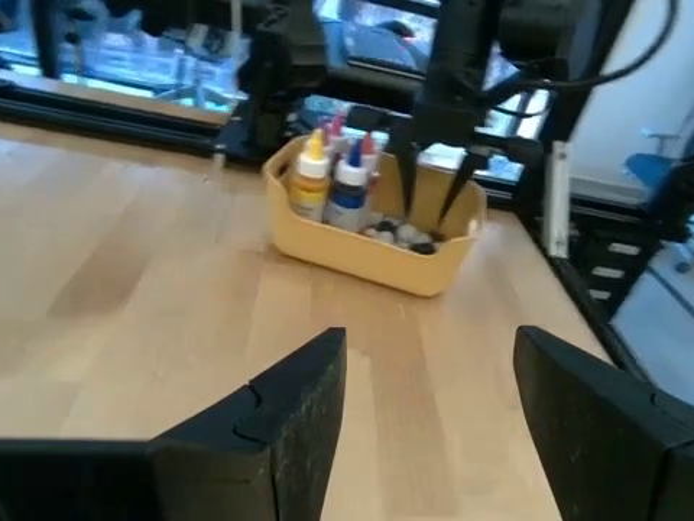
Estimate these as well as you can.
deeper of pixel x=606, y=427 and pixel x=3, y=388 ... Pixel x=3, y=388
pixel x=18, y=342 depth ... 32 cm
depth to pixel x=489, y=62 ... 41 cm
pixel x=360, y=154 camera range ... 42 cm
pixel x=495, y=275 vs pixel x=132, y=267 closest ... Pixel x=132, y=267
